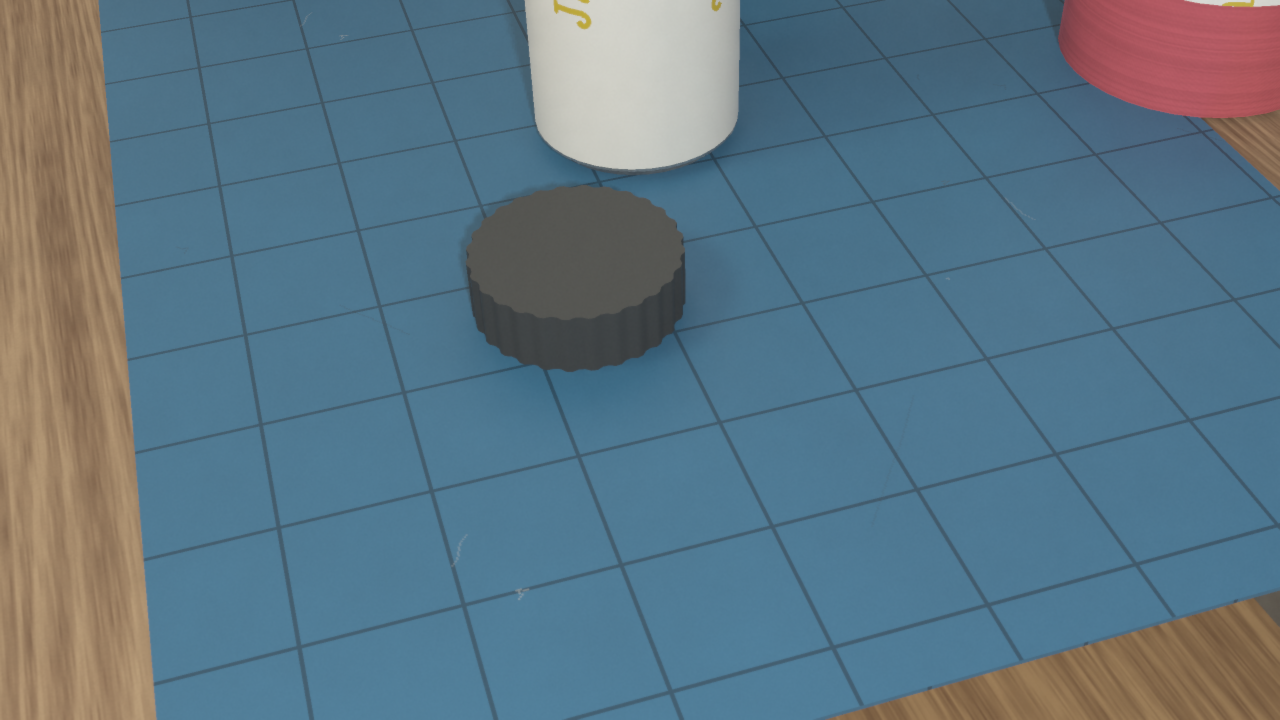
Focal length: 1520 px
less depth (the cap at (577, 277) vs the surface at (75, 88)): The cap at (577, 277).
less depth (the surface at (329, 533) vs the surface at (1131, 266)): The surface at (329, 533).
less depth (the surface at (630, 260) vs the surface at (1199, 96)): The surface at (630, 260).
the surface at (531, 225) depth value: 42.7 cm.
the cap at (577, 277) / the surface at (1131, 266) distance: 16.0 cm.
